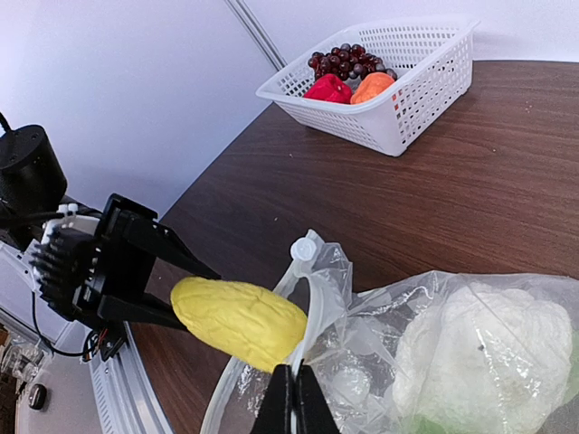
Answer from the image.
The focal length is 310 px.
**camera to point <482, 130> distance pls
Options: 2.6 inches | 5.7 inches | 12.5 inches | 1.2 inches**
12.5 inches

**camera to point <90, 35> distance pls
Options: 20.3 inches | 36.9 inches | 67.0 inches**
20.3 inches

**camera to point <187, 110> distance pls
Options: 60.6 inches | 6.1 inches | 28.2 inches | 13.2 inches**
28.2 inches

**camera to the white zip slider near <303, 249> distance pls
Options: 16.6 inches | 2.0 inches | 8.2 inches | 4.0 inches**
8.2 inches

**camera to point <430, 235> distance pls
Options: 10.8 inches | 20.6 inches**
10.8 inches

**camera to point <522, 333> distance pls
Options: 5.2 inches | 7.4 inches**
5.2 inches

